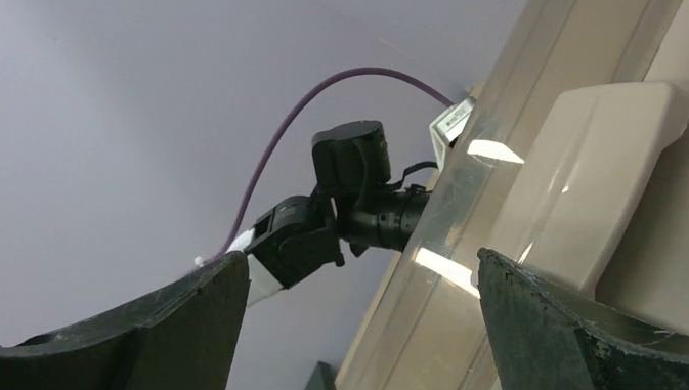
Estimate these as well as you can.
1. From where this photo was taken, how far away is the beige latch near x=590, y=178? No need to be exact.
155 mm, roughly.
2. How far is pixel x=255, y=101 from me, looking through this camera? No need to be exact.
The depth is 823 mm.
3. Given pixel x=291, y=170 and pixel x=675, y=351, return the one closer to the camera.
Pretty sure it's pixel x=675, y=351.
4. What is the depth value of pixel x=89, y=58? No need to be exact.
Roughly 760 mm.
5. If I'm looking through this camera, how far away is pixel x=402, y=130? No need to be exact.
About 887 mm.
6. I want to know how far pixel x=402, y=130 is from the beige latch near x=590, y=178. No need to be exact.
~744 mm
